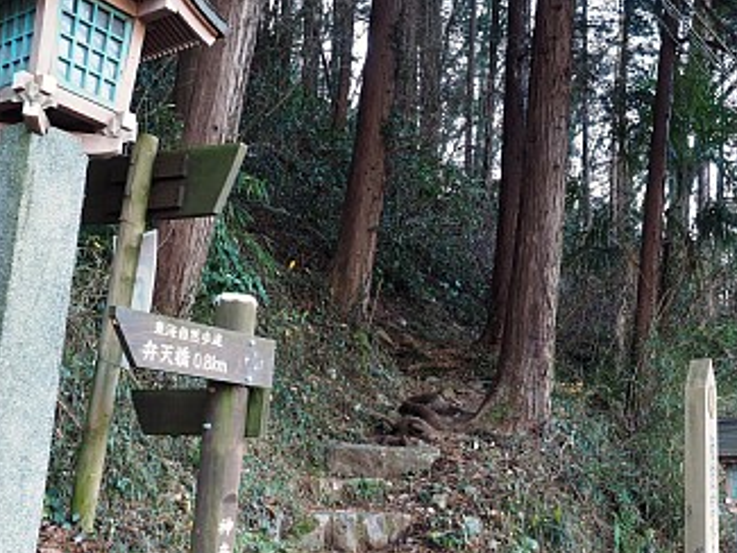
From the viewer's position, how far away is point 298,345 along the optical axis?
9089 millimetres

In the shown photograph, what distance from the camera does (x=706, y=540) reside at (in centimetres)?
696

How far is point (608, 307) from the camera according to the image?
12415mm

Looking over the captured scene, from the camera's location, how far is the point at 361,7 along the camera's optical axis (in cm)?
2124

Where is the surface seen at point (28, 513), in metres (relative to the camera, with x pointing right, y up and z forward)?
(-1.32, -0.93, 3.85)

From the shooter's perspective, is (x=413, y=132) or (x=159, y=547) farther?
(x=413, y=132)

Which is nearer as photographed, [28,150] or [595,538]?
[28,150]

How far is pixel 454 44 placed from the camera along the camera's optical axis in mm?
25224

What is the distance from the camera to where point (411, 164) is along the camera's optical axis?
13.9 metres

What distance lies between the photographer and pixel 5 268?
155 inches

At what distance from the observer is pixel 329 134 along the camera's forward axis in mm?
14178

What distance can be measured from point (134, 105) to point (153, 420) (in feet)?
16.2

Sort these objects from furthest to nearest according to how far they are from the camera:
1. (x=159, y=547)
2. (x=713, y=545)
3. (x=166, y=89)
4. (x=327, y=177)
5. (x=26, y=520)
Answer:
1. (x=327, y=177)
2. (x=166, y=89)
3. (x=713, y=545)
4. (x=159, y=547)
5. (x=26, y=520)

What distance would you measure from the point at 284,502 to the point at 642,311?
627 cm

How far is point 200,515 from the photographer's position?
4309mm

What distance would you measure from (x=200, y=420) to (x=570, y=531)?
12.6ft

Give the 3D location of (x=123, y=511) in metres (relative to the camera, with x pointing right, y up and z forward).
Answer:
(-1.24, -1.20, 4.99)

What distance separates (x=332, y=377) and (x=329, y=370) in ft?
0.38

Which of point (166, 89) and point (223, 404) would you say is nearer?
point (223, 404)

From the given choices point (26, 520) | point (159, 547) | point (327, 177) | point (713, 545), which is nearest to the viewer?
point (26, 520)

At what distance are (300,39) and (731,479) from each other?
486 inches

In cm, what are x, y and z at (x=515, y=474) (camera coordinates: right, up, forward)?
(117, -157, 749)

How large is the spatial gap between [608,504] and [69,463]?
16.1 ft
